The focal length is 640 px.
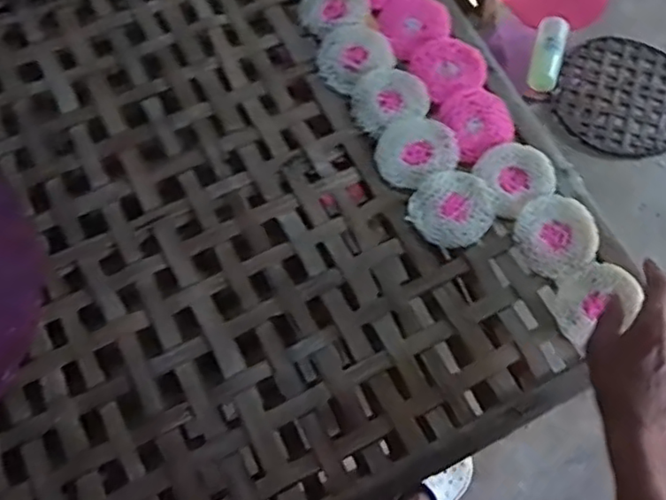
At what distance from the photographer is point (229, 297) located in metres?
0.61

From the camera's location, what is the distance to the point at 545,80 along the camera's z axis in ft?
5.38

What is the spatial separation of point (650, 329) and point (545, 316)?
0.12 metres

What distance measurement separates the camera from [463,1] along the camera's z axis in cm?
174.5

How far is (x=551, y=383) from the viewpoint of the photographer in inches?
20.78

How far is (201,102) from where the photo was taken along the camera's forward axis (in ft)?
2.21

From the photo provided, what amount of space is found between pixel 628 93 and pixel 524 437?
96.5 cm

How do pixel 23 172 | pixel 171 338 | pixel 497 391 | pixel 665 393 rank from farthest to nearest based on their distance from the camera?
pixel 23 172, pixel 171 338, pixel 497 391, pixel 665 393

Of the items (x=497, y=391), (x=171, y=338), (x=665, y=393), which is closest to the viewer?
(x=665, y=393)

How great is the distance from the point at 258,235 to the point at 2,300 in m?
0.23

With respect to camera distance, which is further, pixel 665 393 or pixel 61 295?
pixel 61 295

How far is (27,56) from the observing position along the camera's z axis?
2.352 feet

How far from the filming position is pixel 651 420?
1.407 feet

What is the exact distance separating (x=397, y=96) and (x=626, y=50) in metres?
1.36

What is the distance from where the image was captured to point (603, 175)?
1.56 meters

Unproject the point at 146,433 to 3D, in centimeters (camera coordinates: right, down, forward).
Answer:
(-15.1, 15.2, 56.6)

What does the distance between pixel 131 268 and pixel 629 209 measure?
4.259 ft

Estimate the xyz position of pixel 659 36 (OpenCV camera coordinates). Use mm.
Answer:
(945, -620, 1709)

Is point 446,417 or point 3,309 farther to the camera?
point 3,309

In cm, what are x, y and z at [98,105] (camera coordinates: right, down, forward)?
(-23.1, -14.6, 68.6)

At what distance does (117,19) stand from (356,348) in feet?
1.44

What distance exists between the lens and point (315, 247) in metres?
0.61
